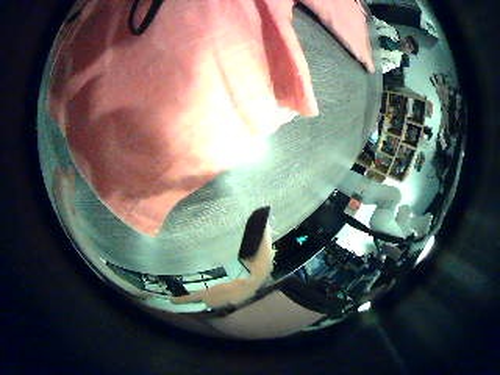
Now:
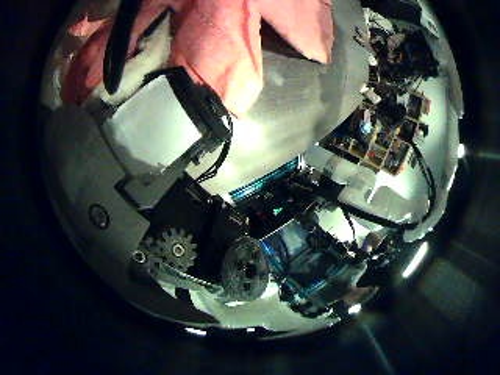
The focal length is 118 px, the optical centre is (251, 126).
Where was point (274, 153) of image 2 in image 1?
[321, 194]
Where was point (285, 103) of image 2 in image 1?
[343, 134]
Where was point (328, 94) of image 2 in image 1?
[366, 114]
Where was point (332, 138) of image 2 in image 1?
hidden
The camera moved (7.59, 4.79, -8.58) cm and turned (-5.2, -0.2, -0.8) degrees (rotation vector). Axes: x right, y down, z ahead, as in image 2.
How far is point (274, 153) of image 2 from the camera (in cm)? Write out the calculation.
Same point in image 1: (321, 194)
Lens distortion: too large to triangulate
Depth ~ 28.0 cm
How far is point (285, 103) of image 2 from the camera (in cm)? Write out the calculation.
Same point in image 1: (343, 134)
Lens distortion: too large to triangulate
Depth ~ 24.3 cm
